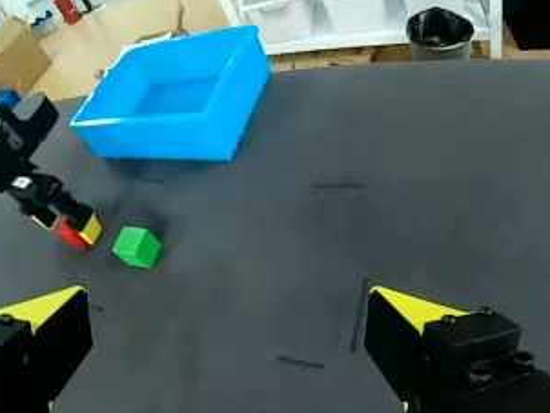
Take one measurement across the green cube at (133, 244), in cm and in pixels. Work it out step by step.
Real size ≈ 4.6 cm
Opposite edges: (117, 237), (160, 258)
Apparent size = √((160 − 117)² + (258 − 237)²) = 48 px
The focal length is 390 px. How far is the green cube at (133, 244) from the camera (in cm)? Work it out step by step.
Depth = focal length × real size ÷ apparent size = 390 × 4.6 ÷ 48 = 37.4 cm
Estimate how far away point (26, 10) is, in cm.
403.3
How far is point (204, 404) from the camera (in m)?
0.249
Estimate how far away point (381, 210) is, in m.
0.308
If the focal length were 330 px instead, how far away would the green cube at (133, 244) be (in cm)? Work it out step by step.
Depth = focal length × real size ÷ apparent size = 330 × 4.6 ÷ 48 = 31.6 cm
